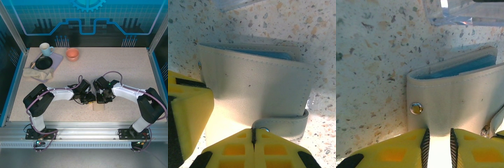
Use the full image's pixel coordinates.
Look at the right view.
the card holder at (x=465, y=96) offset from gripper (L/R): right by 0.014 metres
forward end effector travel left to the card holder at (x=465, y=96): 0.010 metres
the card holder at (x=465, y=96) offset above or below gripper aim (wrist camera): up by 0.020 metres
